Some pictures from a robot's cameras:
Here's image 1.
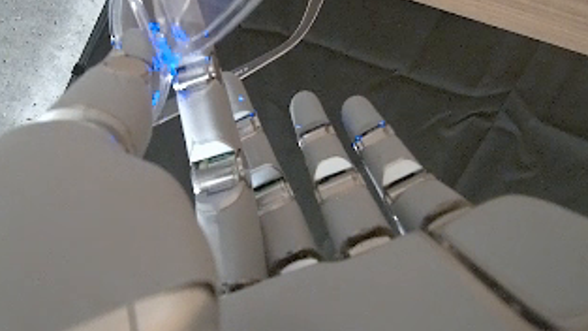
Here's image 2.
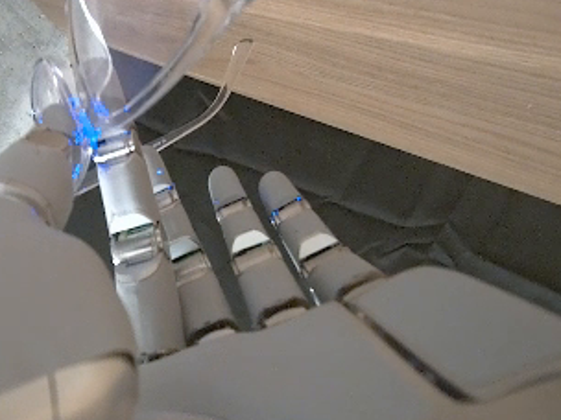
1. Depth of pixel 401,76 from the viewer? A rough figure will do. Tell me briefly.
Estimated at 0.41 m.
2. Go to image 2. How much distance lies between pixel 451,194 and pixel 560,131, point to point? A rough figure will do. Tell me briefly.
Somewhere around 0.12 m.
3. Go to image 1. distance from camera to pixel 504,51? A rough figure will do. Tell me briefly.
0.47 m.
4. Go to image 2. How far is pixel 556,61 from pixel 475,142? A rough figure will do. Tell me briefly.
Roughly 0.12 m in a straight line.
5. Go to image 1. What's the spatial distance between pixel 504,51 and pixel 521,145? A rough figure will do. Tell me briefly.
About 0.10 m, straight-line.
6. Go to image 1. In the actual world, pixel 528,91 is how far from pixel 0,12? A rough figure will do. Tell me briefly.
About 0.89 m.
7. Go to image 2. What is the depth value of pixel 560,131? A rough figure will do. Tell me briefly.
About 0.38 m.
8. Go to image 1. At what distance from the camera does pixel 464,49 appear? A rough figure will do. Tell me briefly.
Somewhere near 0.49 m.
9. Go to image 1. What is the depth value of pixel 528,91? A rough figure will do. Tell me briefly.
0.45 m, roughly.
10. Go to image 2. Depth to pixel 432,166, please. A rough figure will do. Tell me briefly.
Depth: 0.51 m.
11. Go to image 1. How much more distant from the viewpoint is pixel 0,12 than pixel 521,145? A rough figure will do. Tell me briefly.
Depth difference is 0.32 m.
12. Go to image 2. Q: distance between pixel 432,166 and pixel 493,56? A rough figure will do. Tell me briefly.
About 0.18 m, straight-line.
